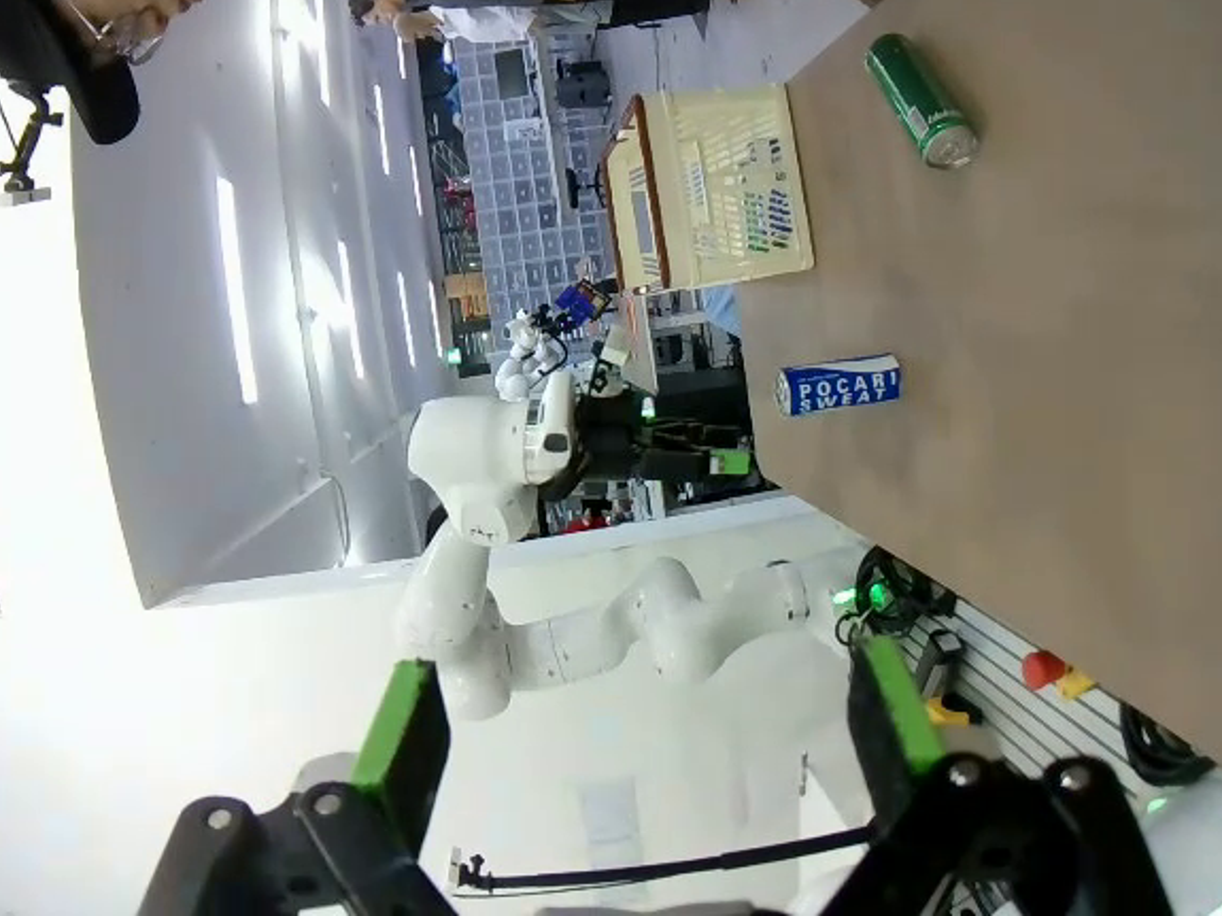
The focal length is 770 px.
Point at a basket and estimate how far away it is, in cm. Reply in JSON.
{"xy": [700, 166], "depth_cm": 90.6}
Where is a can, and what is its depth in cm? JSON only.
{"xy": [936, 124], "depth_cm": 53.1}
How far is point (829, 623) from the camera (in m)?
1.109
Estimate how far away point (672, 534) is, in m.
2.073
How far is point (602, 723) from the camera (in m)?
2.170
